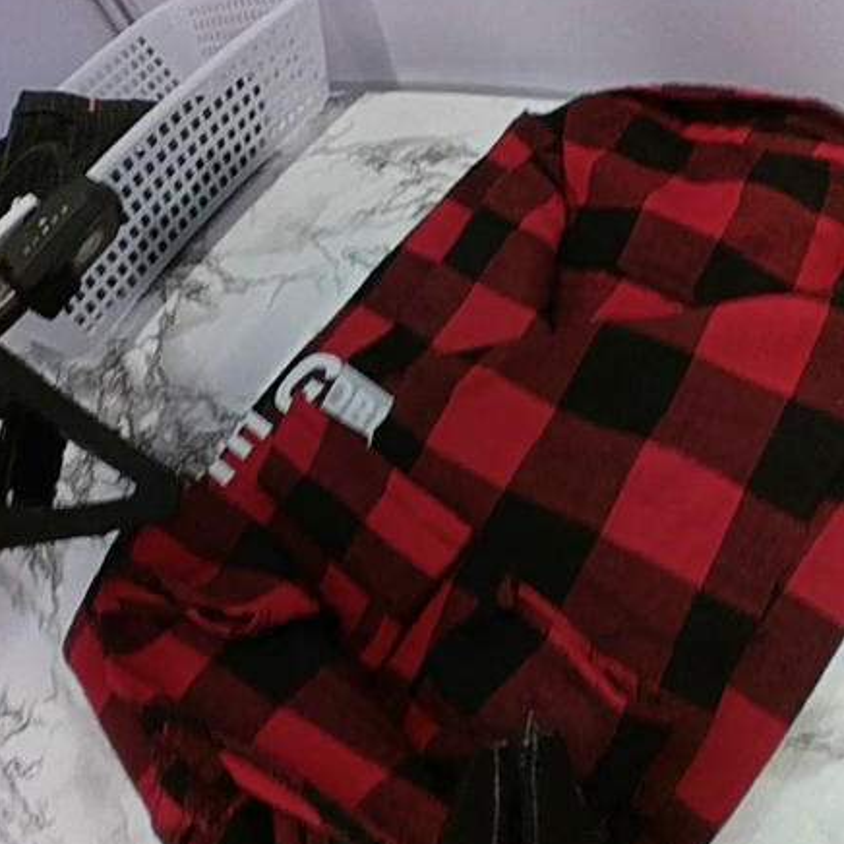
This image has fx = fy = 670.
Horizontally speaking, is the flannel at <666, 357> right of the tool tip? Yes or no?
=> yes
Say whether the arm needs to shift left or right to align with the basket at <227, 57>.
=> left
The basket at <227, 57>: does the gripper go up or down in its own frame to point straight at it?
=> up
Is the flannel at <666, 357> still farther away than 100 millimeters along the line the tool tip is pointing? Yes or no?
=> yes
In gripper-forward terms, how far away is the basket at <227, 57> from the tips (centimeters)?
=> about 34.8 centimeters
